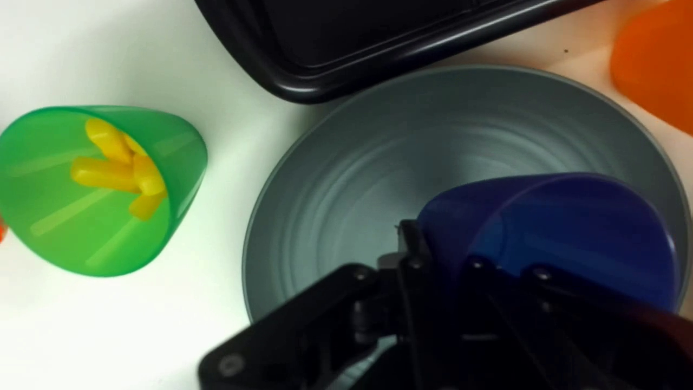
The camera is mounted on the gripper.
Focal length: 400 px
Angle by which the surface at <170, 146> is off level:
80°
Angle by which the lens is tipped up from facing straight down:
21°
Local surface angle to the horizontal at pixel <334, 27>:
1°
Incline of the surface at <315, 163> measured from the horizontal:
47°
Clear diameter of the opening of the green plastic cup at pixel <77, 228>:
2.9 inches
